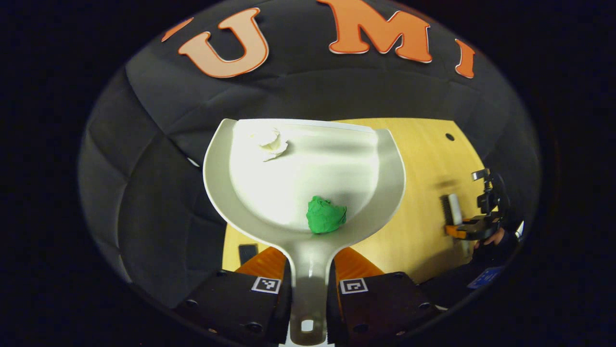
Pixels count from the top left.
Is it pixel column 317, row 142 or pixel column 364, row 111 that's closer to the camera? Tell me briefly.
pixel column 317, row 142

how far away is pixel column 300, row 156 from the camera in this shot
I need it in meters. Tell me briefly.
It's roughly 0.182m from the lens.

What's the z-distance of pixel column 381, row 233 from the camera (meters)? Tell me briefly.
0.456m from the camera.

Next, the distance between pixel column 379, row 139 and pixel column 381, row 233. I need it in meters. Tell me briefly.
Estimated: 0.424m.

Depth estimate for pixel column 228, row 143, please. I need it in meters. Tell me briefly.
I'd estimate 0.169m.

